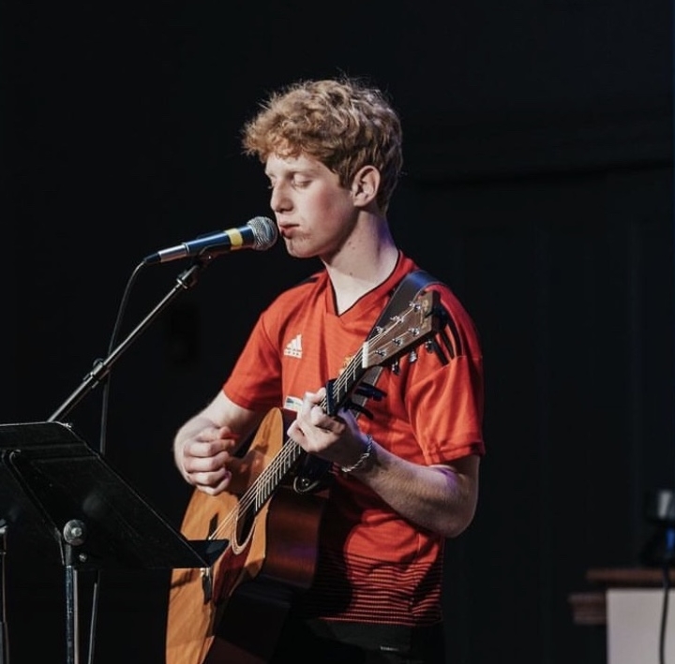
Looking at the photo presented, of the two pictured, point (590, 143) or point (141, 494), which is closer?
point (141, 494)

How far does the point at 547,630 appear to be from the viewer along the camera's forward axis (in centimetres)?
1180

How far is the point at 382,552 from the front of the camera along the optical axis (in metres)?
5.03

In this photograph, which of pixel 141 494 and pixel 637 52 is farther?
pixel 637 52

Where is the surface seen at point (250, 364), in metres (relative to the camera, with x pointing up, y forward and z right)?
(-0.06, 5.80, -0.17)

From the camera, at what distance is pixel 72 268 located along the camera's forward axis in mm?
12953

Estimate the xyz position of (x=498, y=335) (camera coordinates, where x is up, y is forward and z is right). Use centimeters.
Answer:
(-2, 1196, 66)

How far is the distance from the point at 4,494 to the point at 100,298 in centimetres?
787

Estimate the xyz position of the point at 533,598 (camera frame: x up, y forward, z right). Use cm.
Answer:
(-108, 1185, 79)

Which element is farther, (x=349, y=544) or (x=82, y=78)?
(x=82, y=78)

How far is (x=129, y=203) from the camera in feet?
42.3

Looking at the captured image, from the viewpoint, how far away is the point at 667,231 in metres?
11.5

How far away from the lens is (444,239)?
40.2ft

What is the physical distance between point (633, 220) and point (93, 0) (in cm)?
289

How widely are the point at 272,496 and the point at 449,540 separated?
674cm

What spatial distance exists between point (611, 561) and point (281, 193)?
6.39 metres

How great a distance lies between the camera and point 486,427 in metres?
11.9

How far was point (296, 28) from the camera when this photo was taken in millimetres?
12523

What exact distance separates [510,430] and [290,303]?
251 inches

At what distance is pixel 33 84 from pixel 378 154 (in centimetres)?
793

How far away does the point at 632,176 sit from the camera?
38.3ft
